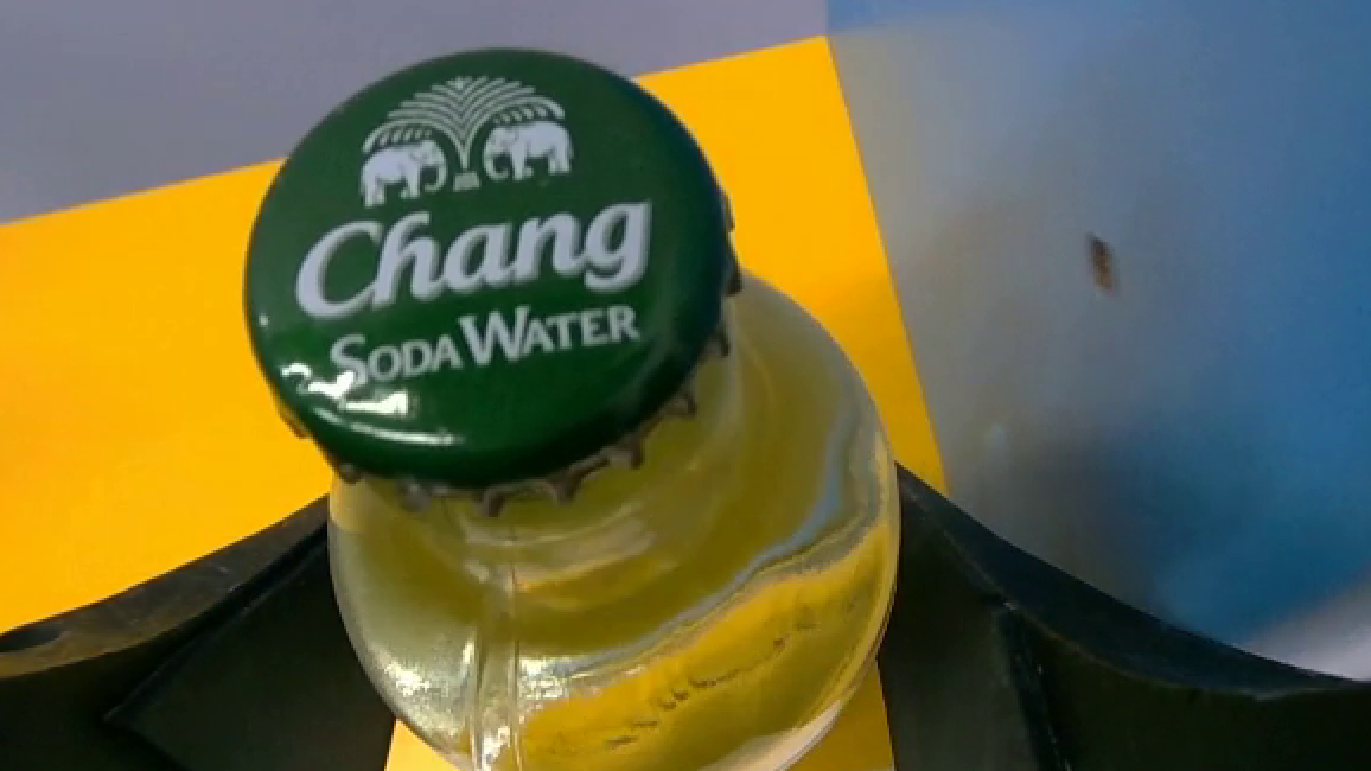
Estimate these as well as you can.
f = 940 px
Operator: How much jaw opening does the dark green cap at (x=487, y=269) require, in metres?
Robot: 0.037 metres wide.
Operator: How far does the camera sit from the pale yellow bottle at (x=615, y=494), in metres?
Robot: Approximately 0.076 metres.
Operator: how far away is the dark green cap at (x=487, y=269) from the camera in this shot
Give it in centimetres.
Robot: Close to 6.9 centimetres.
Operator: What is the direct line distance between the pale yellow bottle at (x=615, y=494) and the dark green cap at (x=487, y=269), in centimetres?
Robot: Around 2.1 centimetres.
